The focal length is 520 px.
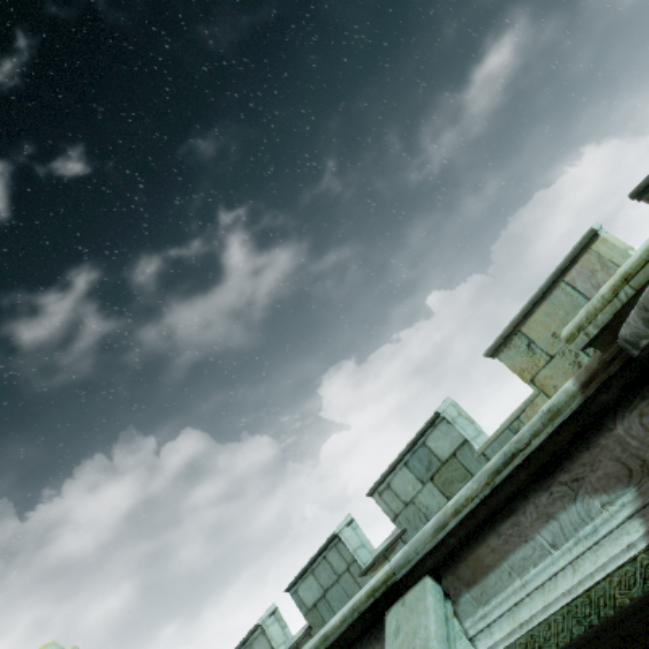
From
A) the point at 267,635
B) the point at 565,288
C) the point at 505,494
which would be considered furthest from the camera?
the point at 267,635

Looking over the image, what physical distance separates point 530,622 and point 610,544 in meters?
0.91

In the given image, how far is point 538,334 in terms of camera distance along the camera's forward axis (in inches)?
311

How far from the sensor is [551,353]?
7834mm

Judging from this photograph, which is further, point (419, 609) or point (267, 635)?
point (267, 635)

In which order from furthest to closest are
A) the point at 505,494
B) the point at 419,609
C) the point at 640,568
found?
1. the point at 419,609
2. the point at 505,494
3. the point at 640,568

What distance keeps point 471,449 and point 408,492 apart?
1523mm

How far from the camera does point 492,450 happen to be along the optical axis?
8583mm

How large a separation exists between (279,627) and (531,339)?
367 inches

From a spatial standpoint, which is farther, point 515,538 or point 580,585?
point 515,538

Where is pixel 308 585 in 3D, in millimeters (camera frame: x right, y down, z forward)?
(-450, 5300, 11509)

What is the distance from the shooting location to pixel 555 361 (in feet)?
25.6

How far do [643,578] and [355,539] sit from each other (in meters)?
7.65

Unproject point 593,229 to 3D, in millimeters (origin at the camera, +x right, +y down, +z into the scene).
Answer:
(3409, -1296, 7179)

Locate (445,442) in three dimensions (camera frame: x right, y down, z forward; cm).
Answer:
(187, 183, 902)

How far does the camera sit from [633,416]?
13.0ft

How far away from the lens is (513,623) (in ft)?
15.2

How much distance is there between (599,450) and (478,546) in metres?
1.37

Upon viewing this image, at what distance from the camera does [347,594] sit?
35.6 feet

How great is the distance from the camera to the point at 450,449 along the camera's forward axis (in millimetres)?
8981

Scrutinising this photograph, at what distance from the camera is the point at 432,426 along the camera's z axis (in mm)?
9130

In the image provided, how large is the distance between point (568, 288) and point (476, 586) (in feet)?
14.0

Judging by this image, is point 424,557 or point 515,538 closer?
point 515,538
